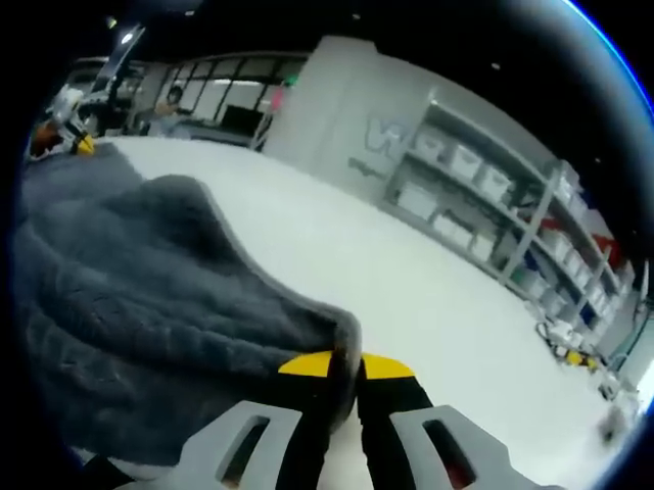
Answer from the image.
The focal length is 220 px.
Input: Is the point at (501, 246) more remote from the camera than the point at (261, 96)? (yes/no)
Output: No
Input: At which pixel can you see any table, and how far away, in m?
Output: (409, 296), 0.26 meters
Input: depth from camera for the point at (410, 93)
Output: About 2.01 meters
